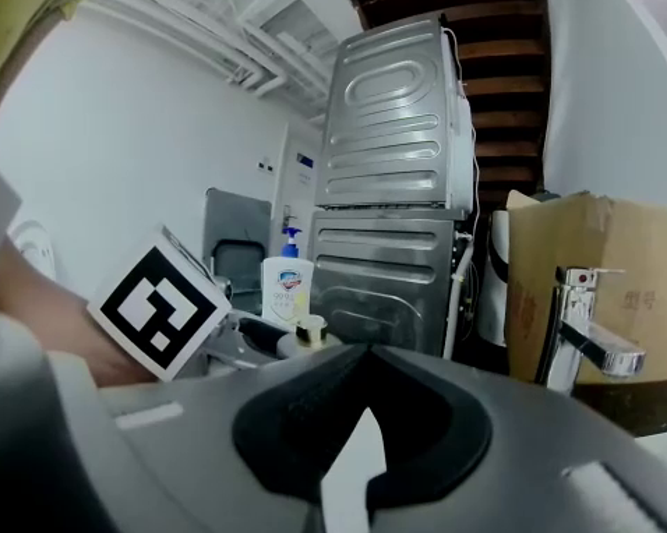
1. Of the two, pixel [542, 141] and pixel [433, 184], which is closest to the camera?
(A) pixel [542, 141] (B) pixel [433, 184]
B
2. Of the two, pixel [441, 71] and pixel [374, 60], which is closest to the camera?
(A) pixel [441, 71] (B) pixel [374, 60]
A
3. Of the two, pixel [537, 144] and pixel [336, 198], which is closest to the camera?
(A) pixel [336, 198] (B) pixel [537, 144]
A
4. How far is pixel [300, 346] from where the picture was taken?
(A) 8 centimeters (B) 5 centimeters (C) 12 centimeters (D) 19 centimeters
D
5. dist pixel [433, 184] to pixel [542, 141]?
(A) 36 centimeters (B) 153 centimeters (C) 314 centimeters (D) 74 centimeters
B
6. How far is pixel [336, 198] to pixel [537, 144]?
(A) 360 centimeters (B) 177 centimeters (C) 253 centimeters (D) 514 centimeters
B
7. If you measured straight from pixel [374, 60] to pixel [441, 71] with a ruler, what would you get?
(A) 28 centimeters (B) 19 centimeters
A
